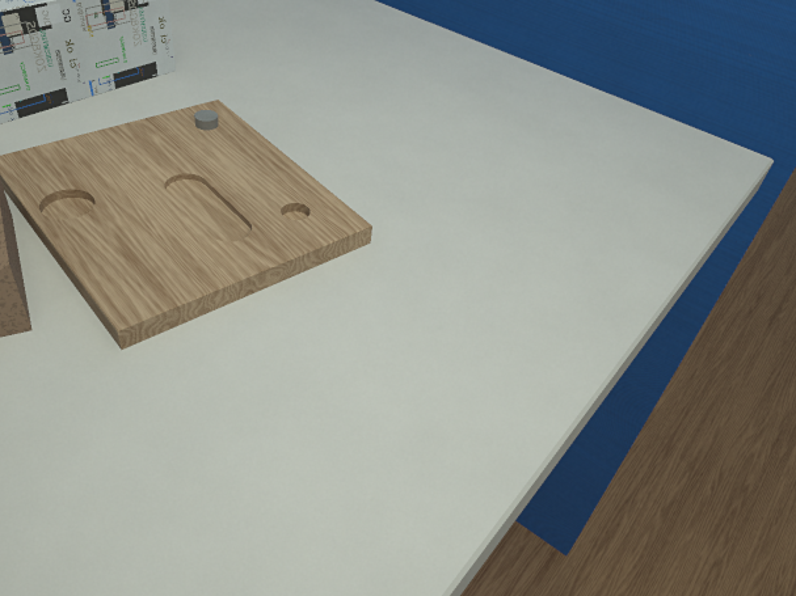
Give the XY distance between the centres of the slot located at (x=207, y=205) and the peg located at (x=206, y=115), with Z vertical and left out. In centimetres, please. Approx. 8.9 centimeters
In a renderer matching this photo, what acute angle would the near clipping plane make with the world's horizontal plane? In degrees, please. Approx. 48 deg
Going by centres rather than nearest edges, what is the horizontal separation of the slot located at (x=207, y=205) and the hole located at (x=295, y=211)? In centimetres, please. Approx. 4.9 centimeters
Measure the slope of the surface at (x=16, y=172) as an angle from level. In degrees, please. Approx. 0 deg
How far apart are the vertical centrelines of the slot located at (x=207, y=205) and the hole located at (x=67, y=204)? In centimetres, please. Approx. 7.3 centimeters
